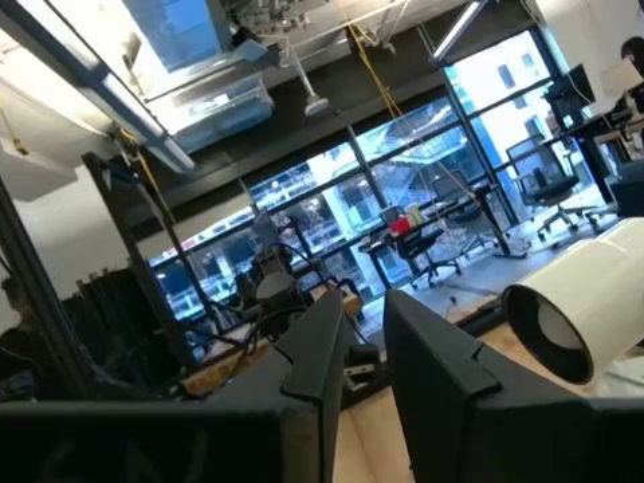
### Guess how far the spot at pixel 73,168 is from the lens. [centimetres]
414.2

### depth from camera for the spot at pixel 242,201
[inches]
189.7

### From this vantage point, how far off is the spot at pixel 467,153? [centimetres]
500.4

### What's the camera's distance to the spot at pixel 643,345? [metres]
0.486

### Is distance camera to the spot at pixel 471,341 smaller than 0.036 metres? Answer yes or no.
no

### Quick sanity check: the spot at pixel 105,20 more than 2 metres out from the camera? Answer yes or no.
yes

